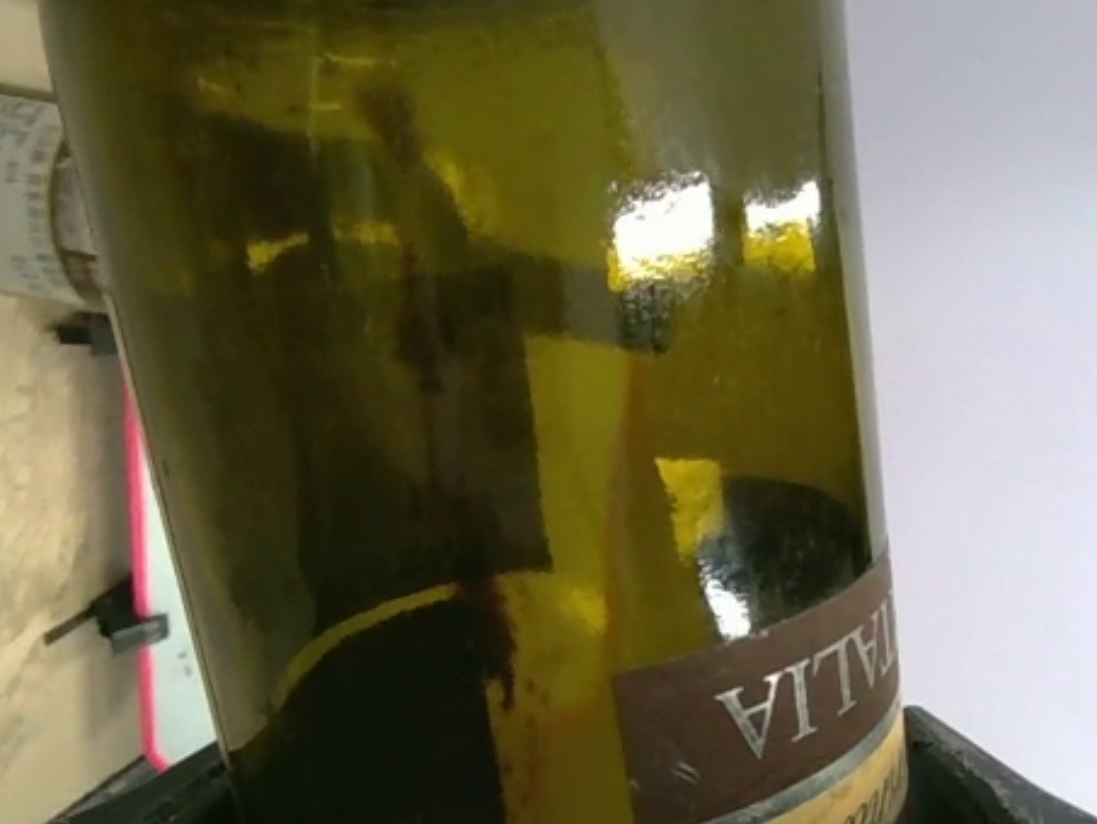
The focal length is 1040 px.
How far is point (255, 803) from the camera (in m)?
0.095
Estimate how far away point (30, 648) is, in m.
0.501
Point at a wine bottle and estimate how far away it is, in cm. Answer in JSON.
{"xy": [473, 175], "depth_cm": 7.5}
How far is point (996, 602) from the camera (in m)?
0.746
